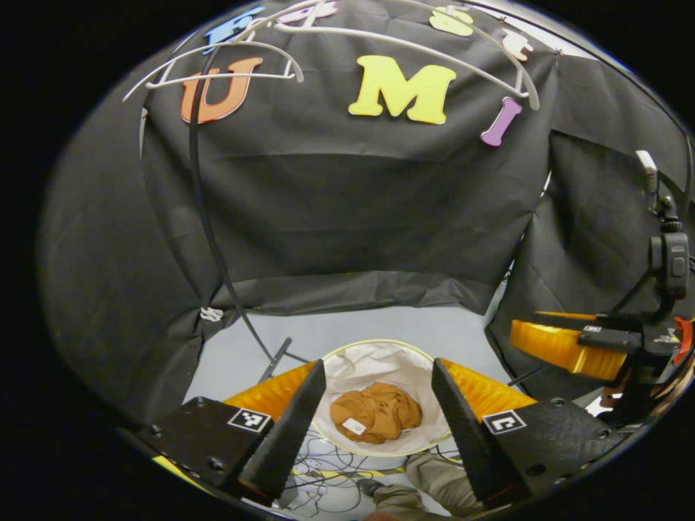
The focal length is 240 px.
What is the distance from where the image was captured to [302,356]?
1.08 meters

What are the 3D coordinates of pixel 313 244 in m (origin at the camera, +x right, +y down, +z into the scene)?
(-0.141, -0.077, 0.956)

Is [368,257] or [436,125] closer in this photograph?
[436,125]

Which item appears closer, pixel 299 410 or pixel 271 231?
pixel 299 410

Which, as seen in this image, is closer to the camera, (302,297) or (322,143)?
(322,143)

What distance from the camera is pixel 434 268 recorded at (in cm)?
109.7

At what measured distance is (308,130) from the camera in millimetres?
602

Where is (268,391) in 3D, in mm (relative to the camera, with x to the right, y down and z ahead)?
(-47, 81, 104)

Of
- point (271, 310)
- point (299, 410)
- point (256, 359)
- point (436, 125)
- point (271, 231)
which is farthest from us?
point (271, 310)

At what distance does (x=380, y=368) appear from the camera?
24.53 inches

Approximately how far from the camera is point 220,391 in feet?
2.85

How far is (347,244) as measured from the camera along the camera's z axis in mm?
977

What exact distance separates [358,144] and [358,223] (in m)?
0.35

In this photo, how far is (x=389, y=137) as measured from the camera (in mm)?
632

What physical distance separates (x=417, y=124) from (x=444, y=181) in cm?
27.0

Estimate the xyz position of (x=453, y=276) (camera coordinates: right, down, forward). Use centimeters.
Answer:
(54.8, 9.1, 110.8)

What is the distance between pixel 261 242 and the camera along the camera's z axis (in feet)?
3.00

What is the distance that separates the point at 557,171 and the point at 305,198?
3.346ft

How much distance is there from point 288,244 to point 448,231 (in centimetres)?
69.4

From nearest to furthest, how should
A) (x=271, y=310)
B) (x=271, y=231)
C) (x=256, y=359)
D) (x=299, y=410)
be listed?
(x=299, y=410), (x=271, y=231), (x=256, y=359), (x=271, y=310)

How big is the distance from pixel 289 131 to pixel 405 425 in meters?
1.13

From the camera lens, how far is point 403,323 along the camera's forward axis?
1.23 meters

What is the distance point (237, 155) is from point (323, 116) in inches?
11.93
